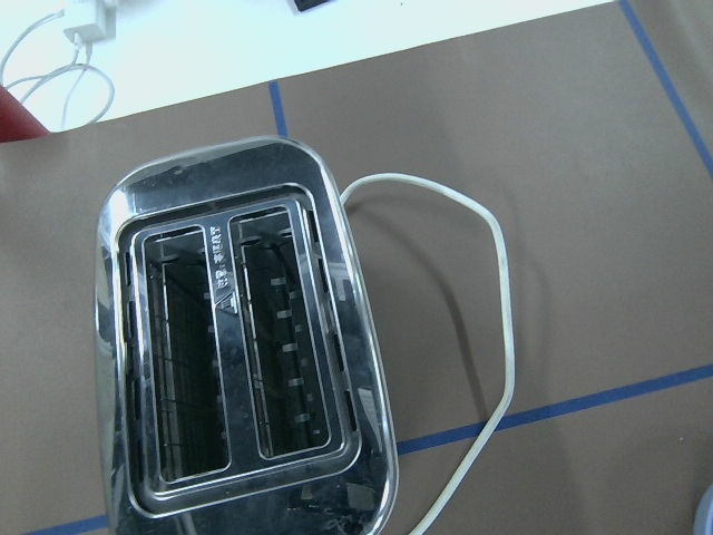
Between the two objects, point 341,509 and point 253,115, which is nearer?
point 341,509

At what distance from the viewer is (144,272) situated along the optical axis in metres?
0.31

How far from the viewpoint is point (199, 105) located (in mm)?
553

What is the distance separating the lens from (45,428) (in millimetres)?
451

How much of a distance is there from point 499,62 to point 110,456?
511mm

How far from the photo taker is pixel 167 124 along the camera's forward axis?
54.9cm

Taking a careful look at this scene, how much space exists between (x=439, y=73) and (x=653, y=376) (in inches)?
14.20

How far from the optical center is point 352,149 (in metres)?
0.53

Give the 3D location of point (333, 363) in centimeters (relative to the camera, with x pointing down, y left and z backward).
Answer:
(5.0, 1.2, -27.7)

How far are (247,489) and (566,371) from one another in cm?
30.1

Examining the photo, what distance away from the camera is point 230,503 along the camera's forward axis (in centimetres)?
25.2

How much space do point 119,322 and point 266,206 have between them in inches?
4.17

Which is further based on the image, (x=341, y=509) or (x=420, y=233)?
(x=420, y=233)

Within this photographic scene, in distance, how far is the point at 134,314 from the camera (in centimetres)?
29.5

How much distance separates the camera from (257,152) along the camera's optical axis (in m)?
0.32

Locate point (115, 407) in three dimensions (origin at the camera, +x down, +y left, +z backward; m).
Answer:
(0.073, 0.128, -0.274)

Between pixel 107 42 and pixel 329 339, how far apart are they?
603 millimetres

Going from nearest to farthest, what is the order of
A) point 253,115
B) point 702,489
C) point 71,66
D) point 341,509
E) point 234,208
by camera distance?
point 341,509
point 234,208
point 702,489
point 253,115
point 71,66

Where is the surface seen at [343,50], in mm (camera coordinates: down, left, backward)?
(-270, 16, -639)

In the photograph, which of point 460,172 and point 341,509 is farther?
point 460,172

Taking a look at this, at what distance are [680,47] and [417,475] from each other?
1.688 feet

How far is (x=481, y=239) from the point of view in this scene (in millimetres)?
487

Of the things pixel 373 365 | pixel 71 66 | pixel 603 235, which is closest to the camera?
pixel 373 365
